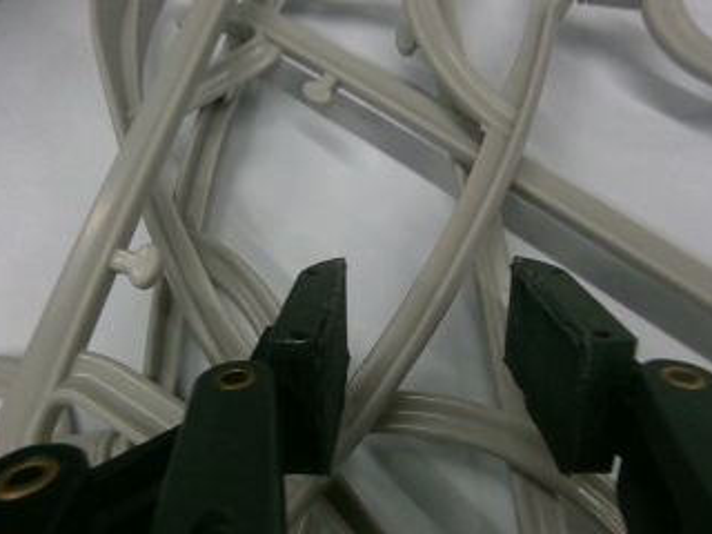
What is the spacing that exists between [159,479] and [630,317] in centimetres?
11.6

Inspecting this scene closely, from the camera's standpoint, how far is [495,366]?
0.408 ft

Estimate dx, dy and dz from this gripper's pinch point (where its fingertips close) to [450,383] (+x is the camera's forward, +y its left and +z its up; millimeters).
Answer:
(16, -9, -25)

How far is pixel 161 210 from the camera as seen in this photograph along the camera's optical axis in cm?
14.1

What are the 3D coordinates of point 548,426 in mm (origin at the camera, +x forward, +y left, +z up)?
(77, -32, -26)

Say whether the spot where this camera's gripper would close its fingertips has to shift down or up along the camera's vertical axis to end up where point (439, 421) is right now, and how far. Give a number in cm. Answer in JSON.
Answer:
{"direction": "down", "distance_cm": 2.8}

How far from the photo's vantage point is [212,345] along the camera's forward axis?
0.13 metres

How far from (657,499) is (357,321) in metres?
0.09

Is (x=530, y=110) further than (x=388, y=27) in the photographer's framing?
No

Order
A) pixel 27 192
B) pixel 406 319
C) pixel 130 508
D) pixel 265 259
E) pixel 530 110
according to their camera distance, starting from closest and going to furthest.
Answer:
pixel 130 508 → pixel 406 319 → pixel 530 110 → pixel 265 259 → pixel 27 192

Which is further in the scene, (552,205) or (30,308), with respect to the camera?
(30,308)

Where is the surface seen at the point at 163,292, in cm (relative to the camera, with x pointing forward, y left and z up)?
(14.4, 5.5, -0.7)

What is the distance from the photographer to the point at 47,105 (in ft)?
0.61

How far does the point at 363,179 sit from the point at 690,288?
0.10m

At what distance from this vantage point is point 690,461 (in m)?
0.05

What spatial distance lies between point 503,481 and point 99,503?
0.302 ft

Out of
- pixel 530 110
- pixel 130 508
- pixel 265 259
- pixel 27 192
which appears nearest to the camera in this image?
pixel 130 508

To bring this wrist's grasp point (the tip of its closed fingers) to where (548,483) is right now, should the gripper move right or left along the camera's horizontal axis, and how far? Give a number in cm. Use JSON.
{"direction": "right", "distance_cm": 2.0}

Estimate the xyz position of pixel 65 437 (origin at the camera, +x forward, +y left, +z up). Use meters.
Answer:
(0.127, 0.073, -0.043)

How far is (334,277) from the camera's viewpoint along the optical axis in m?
0.09

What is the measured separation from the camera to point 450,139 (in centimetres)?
13.5

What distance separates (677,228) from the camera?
5.07 inches

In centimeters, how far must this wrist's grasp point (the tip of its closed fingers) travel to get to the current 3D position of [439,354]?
2.7

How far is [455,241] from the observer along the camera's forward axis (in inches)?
3.90

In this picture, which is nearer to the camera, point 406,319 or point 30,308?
point 406,319

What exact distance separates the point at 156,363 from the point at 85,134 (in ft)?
0.31

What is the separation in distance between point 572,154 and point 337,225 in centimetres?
7.4
